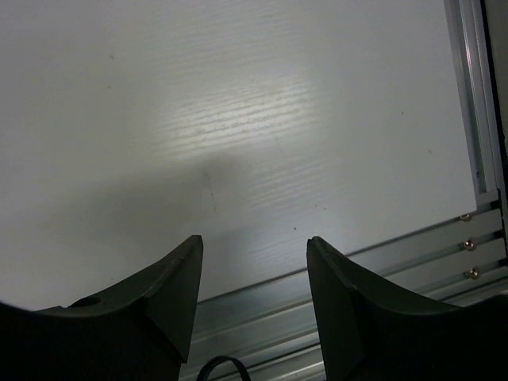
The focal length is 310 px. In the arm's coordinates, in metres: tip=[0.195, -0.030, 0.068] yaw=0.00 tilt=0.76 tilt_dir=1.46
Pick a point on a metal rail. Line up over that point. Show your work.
Metal rail: at (381, 262)
Spot straight below the gripper: (242, 210)
Gap right in the image ≈ 0.120 m
Gap up in the image ≈ -0.049 m
Image right, in the arm's axes = (cos(yaw), sin(yaw)) = (cos(0.00), sin(0.00)) = (1.000, 0.000)
Image up, in the arm's axes = (-sin(yaw), cos(yaw)) = (0.000, 1.000)
Move = gap right × image right + gap up × image up = 0.120 × (1.000, 0.000) + (-0.049) × (0.000, 1.000) = (0.120, -0.049) m
New position = tip + move = (0.195, -0.030) + (0.120, -0.049) = (0.315, -0.079) m
Distance to move = √(0.120² + (-0.049)²) = 0.130 m
Lined up to begin with (within 0.02 m)? 0.130 ≥ 0.02, so no
